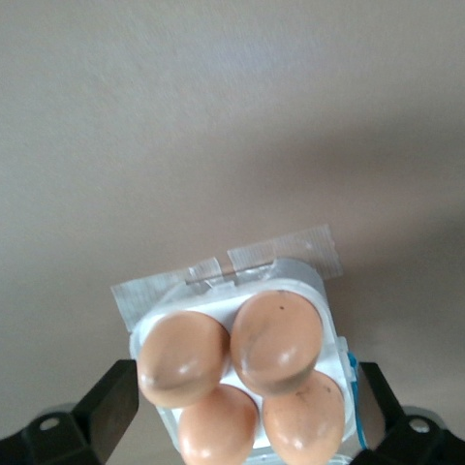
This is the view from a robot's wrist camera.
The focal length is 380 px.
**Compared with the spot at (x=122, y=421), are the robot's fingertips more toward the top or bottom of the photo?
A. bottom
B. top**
B

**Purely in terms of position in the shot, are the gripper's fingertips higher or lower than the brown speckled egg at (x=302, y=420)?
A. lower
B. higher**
B

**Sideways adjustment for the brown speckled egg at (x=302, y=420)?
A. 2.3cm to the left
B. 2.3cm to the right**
B

